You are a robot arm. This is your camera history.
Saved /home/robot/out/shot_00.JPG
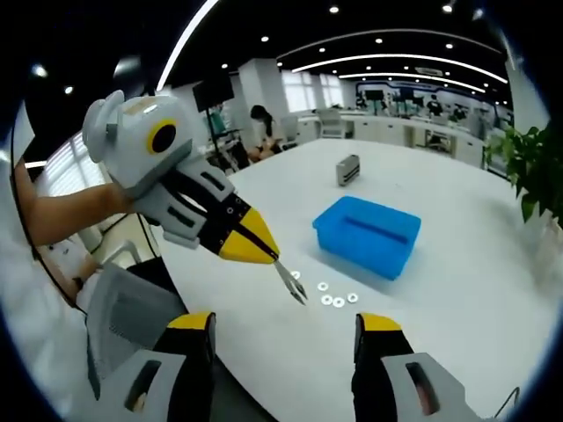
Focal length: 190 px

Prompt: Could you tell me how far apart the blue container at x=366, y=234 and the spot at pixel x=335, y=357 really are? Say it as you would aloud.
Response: Twenty-four centimetres

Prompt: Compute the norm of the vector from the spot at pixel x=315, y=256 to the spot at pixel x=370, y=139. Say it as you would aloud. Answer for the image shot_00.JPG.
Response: Two hundred sixty-eight centimetres

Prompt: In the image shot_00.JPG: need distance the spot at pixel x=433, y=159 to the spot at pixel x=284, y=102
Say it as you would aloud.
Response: Four hundred thirty-three centimetres

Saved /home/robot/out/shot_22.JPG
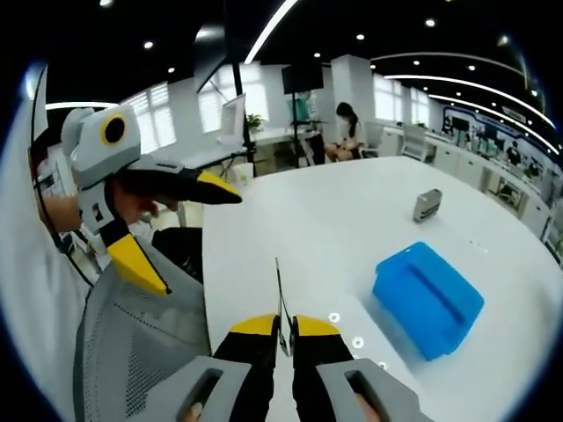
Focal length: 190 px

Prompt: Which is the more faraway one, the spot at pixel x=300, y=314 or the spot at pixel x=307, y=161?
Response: The spot at pixel x=307, y=161

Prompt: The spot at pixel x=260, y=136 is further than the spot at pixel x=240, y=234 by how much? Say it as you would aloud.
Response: One hundred eighty-eight centimetres

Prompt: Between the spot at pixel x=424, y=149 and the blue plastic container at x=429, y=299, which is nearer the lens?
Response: The blue plastic container at x=429, y=299

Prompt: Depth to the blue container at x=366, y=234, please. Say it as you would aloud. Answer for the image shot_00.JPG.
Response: Thirty-four centimetres

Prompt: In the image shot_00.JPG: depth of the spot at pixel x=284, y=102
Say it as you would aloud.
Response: Three hundred ninety centimetres

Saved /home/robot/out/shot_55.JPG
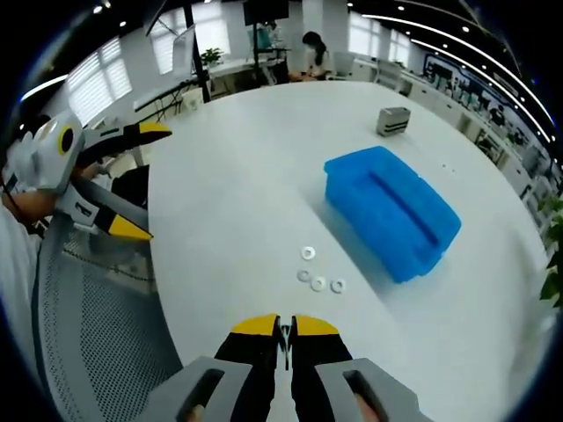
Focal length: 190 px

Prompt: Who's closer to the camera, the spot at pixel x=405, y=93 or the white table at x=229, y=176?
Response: The white table at x=229, y=176

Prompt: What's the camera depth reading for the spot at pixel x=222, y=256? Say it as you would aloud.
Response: Twenty-one centimetres

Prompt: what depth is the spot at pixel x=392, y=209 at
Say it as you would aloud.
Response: Twenty-three centimetres

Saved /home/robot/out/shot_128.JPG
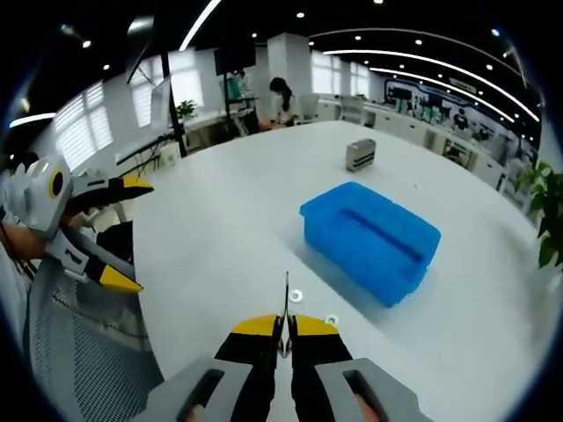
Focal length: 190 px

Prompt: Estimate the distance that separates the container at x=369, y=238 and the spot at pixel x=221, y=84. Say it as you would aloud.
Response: Two hundred two centimetres

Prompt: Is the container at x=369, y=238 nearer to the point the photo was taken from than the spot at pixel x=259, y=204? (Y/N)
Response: Y

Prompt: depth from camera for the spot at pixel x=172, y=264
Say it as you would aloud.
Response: Twenty-four centimetres

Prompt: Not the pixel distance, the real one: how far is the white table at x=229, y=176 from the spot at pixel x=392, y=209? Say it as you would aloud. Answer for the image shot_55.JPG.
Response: Twenty-five centimetres

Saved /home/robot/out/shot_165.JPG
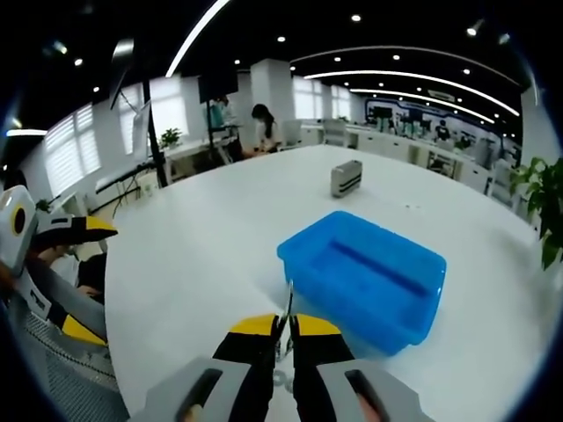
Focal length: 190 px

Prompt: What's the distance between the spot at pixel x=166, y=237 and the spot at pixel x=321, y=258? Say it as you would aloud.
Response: Twenty-nine centimetres

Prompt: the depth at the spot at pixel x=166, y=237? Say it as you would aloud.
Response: Thirty-one centimetres

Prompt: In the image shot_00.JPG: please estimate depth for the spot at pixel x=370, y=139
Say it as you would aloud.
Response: Two hundred thirty-one centimetres

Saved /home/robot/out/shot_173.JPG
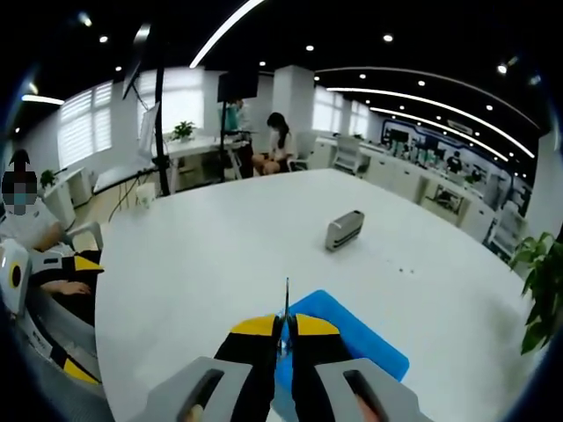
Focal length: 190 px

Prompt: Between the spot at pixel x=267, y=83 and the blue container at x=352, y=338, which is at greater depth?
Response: The spot at pixel x=267, y=83

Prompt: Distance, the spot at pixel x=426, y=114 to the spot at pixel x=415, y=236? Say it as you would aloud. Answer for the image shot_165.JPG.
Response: Five hundred fifty-two centimetres

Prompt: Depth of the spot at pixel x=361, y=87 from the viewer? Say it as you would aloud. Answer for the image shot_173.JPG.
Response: Three hundred seventy-four centimetres

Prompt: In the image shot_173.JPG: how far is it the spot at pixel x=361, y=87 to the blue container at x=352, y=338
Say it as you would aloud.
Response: Five hundred sixty-seven centimetres

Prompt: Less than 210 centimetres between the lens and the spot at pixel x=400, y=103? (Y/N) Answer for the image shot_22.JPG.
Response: N

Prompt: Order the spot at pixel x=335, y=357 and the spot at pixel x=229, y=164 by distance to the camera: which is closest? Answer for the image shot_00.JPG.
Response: The spot at pixel x=335, y=357

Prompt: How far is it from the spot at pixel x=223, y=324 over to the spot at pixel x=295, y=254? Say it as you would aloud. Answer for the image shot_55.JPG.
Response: Eleven centimetres

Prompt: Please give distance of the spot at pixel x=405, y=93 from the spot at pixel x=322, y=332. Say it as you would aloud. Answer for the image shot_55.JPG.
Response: Three hundred eleven centimetres

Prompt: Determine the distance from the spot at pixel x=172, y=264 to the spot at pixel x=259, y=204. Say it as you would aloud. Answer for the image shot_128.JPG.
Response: Eighteen centimetres

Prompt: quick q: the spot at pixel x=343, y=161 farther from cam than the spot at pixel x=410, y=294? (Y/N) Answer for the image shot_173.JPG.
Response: Y

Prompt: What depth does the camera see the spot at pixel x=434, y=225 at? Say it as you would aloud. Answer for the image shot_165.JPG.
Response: Thirty centimetres

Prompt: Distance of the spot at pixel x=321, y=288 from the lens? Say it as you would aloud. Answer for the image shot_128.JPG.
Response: Twenty centimetres

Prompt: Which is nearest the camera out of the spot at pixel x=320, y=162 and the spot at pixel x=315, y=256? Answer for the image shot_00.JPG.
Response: The spot at pixel x=315, y=256

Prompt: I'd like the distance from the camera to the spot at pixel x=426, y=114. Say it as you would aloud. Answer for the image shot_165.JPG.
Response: Three hundred twenty-one centimetres

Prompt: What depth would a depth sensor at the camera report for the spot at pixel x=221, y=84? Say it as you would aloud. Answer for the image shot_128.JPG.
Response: One hundred forty-three centimetres

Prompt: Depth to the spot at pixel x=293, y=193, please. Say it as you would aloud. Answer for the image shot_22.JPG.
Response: Fifty-seven centimetres

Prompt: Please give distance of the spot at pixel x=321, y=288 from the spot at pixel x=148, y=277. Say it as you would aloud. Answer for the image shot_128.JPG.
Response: Twenty-five centimetres

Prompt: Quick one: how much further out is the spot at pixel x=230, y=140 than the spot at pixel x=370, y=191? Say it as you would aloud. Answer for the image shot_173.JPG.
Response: One hundred thirty-three centimetres

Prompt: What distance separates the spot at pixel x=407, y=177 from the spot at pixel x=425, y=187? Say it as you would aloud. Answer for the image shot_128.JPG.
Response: Six centimetres

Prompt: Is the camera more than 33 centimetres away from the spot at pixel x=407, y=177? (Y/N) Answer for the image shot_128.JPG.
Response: Y

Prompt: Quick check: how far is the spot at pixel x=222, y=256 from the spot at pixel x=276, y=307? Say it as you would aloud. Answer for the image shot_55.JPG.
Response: Eight centimetres

